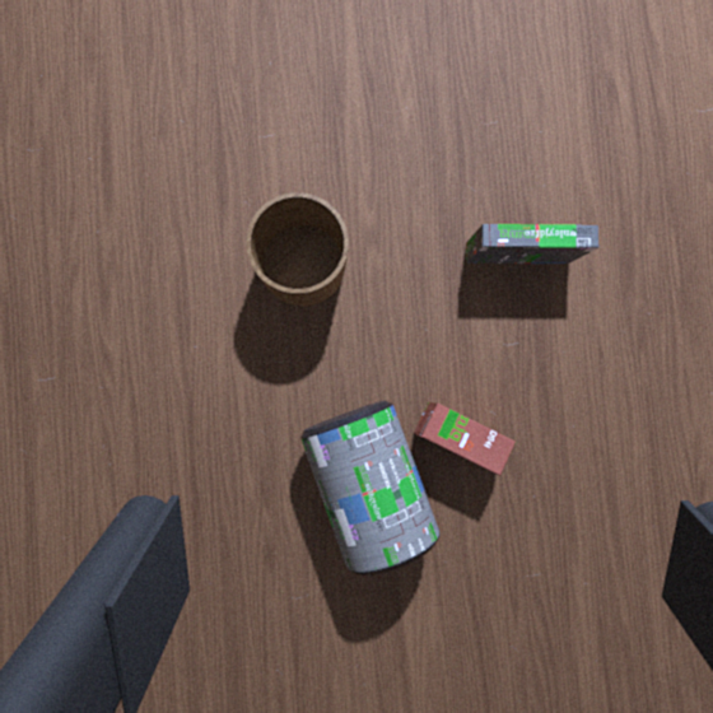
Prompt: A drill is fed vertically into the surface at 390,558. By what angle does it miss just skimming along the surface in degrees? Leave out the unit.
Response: 84

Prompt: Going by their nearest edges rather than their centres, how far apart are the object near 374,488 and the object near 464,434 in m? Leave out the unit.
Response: 0.01

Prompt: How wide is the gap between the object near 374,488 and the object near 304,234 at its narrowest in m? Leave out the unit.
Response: 0.09

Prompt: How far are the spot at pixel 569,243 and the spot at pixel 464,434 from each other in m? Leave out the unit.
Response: 0.16

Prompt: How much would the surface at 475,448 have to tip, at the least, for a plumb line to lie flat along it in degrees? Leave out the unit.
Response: 90

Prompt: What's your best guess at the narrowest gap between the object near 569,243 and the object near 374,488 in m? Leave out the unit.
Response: 0.13

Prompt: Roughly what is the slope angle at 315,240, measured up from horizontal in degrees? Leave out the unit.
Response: 0

